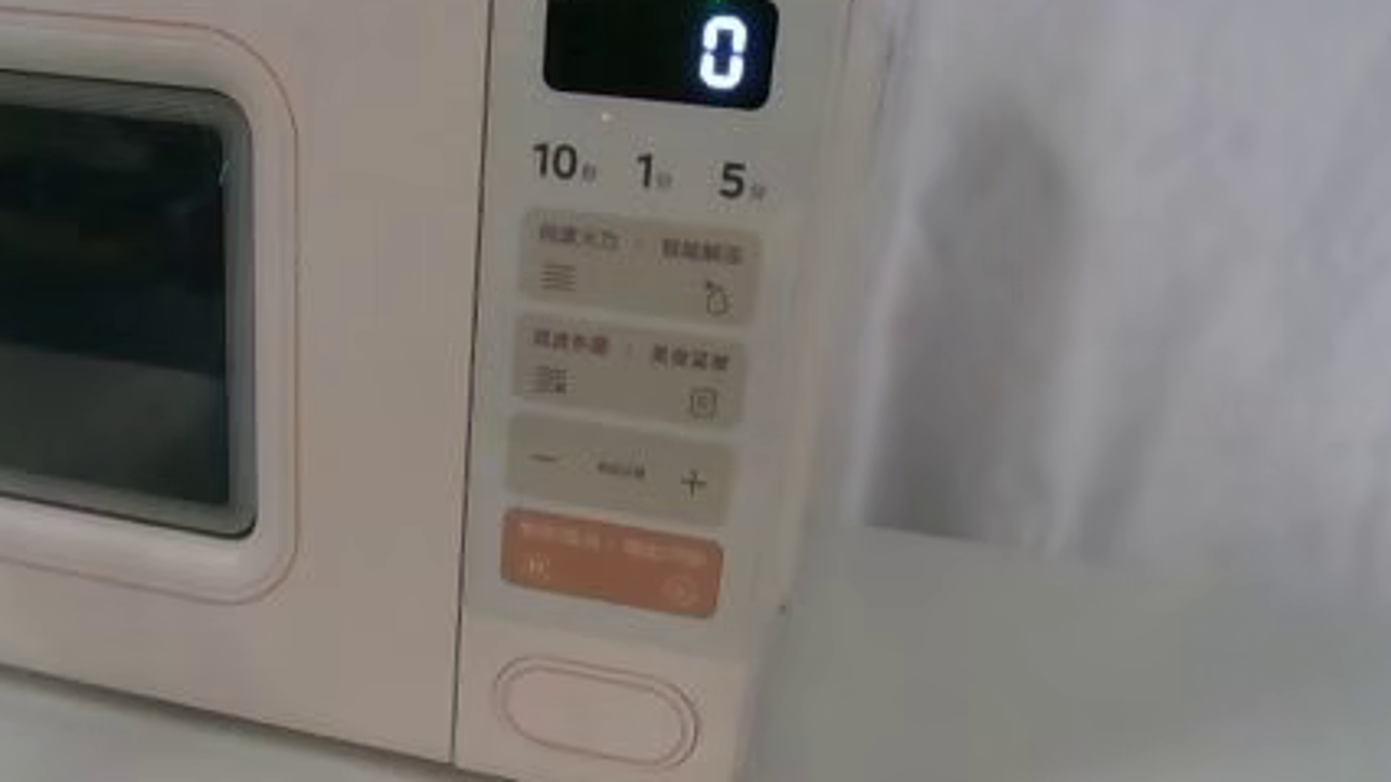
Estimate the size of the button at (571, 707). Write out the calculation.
Real size ≈ 5.9 cm
Opposite edges: (494, 693), (700, 731)
Size in the image = √((700 − 494)² + (731 − 693)²) = 209 px
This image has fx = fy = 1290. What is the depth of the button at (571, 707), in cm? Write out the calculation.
Depth = focal length × real size / size in the image = 1290 × 5.9 / 209 = 36.4 cm
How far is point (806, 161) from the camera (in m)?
0.29
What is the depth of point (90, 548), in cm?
38.7
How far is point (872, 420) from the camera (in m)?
0.67
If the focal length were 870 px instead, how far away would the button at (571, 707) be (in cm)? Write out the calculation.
Depth = focal length × real size / size in the image = 870 × 5.9 / 209 = 24.6 cm
